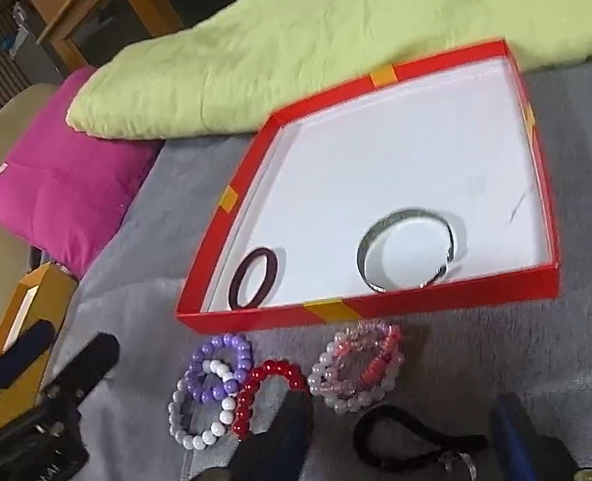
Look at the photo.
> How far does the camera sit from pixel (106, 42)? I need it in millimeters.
Approximately 980 mm.
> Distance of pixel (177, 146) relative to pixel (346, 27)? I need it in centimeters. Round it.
Approximately 31 cm.
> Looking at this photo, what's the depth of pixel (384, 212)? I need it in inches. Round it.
Approximately 11 in.
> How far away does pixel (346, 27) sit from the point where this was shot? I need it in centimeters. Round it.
Approximately 42 cm.
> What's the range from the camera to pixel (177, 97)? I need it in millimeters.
Approximately 497 mm.
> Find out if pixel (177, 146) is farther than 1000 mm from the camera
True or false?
False.
